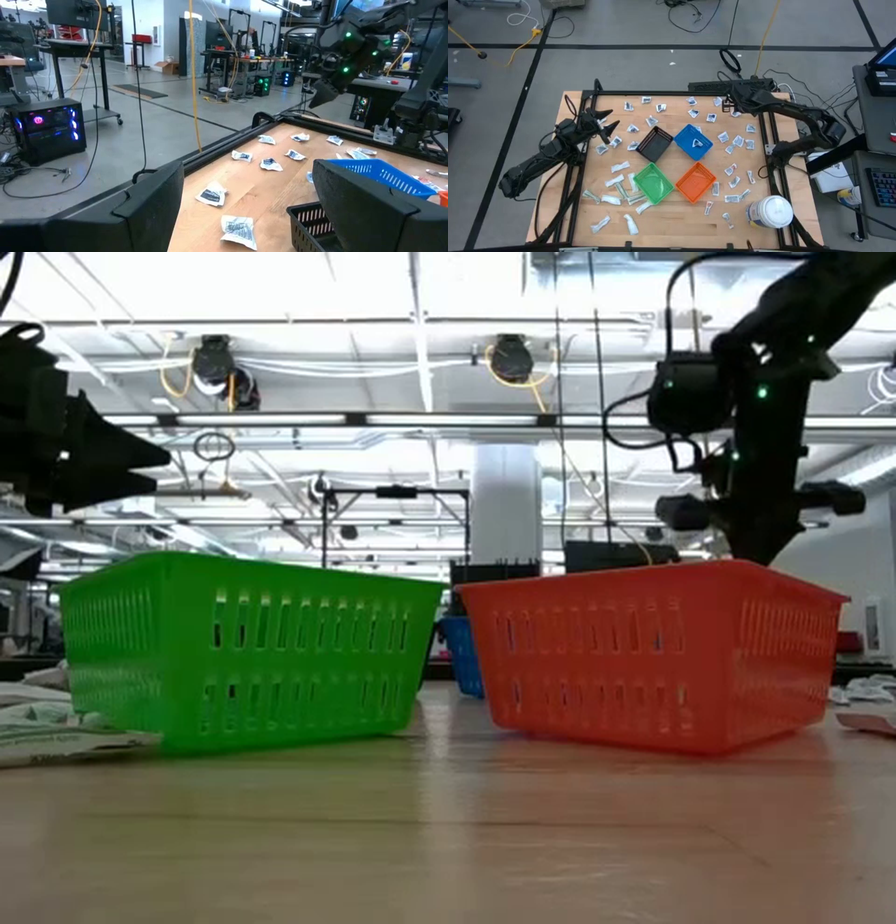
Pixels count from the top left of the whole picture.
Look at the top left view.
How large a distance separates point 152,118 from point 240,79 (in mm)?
1789

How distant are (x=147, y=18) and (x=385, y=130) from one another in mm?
5136

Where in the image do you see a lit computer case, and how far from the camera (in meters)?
(47,130), 1.689 meters

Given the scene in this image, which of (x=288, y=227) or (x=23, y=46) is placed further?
(x=23, y=46)

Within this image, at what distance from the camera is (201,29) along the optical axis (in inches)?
170.59

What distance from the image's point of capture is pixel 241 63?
390.3cm

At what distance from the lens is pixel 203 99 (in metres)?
3.64

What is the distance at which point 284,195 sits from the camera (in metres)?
0.40

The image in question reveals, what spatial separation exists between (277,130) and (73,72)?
408.7cm

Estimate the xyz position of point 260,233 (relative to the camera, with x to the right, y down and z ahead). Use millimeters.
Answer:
(47, 145, 312)

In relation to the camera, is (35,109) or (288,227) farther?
(35,109)

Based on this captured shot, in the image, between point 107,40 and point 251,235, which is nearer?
point 251,235

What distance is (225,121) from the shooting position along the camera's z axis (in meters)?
2.75

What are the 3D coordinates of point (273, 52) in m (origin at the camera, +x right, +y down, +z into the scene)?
(0.901, -1.432, 4.299)

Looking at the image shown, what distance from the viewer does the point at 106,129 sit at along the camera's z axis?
235.8 cm

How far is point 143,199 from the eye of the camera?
68mm

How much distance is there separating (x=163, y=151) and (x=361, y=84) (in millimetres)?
1553

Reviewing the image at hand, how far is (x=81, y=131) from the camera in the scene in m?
1.89
